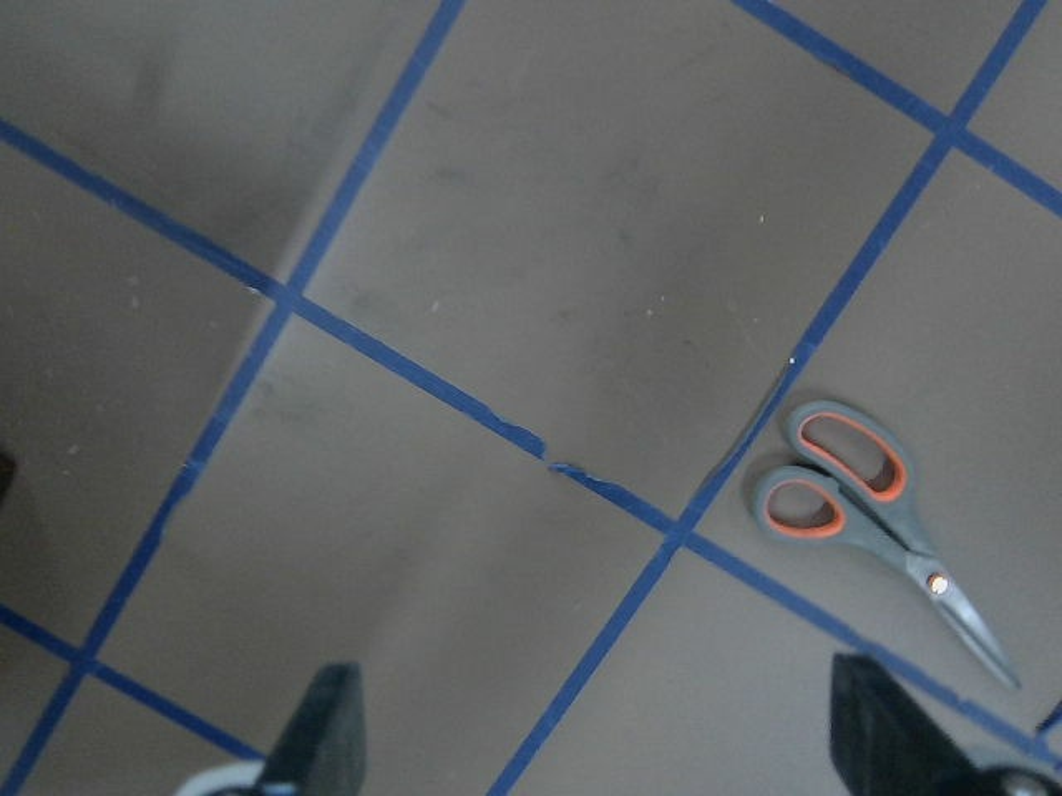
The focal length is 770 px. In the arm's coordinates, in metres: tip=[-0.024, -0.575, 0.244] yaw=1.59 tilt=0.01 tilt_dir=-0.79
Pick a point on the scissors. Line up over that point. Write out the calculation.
Scissors: pixel (860, 509)
Going straight down, the gripper lands at: (566, 457)
Error right in the picture ≈ 0.153 m
Error up in the picture ≈ -0.031 m
Picture right, in the arm's axes = (cos(yaw), sin(yaw)) = (cos(1.59), sin(1.59)) = (-0.019, 1.000)
Picture up, in the arm's axes = (-sin(yaw), cos(yaw)) = (-1.000, -0.019)
Move = error right × picture right + error up × picture up = 0.153 × (-0.019, 1.000) + (-0.031) × (-1.000, -0.019) = (0.028, 0.154) m
New position = tip + move = (-0.024, -0.575) + (0.028, 0.154) = (0.004, -0.421) m
Length of the move = √(0.028² + 0.154²) = 0.157 m
Lined up to begin with (within 0.02 m)? 0.157 ≥ 0.02, so no
